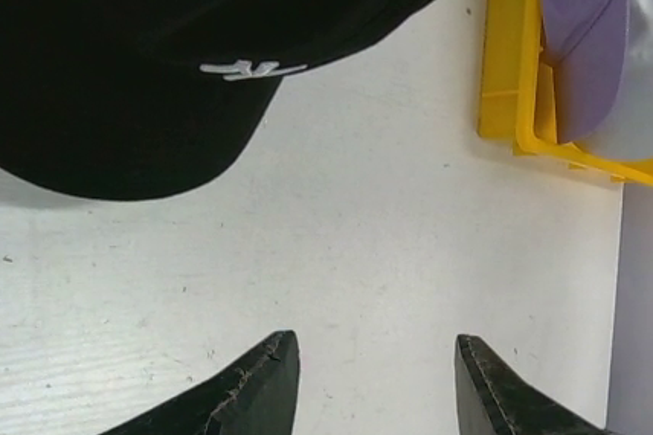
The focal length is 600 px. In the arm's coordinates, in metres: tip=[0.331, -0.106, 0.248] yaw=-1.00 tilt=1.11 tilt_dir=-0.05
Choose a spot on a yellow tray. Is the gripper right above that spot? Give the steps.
Yellow tray: pixel (516, 84)
Spot straight below the gripper: (38, 291)
Gap right in the image ≈ 0.360 m
Gap up in the image ≈ 0.161 m
Image right, in the arm's axes = (cos(yaw), sin(yaw)) = (cos(-1.00), sin(-1.00)) = (0.540, -0.841)
Image up, in the arm's axes = (-sin(yaw), cos(yaw)) = (0.841, 0.540)
Move = gap right · image right + gap up · image up = 0.360 · (0.540, -0.841) + 0.161 · (0.841, 0.540) = (0.330, -0.216) m
Goal = tip + move = (0.331, -0.106) + (0.330, -0.216) = (0.661, -0.322) m
Length of the move = √(0.330² + (-0.216)²) = 0.394 m
Lined up (within 0.02 m)? 0.394 ≥ 0.02, so no
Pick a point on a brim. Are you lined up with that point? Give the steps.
Brim: pixel (589, 72)
Spot straight below the gripper: (38, 291)
Gap right in the image ≈ 0.375 m
Gap up in the image ≈ 0.164 m
Image right, in the arm's axes = (cos(yaw), sin(yaw)) = (cos(-1.00), sin(-1.00)) = (0.540, -0.841)
Image up, in the arm's axes = (-sin(yaw), cos(yaw)) = (0.841, 0.540)
Move = gap right · image right + gap up · image up = 0.375 · (0.540, -0.841) + 0.164 · (0.841, 0.540) = (0.340, -0.227) m
Goal = tip + move = (0.331, -0.106) + (0.340, -0.227) = (0.671, -0.333) m
Length of the move = √(0.340² + (-0.227)²) = 0.409 m
Lined up (within 0.02 m)? 0.409 ≥ 0.02, so no
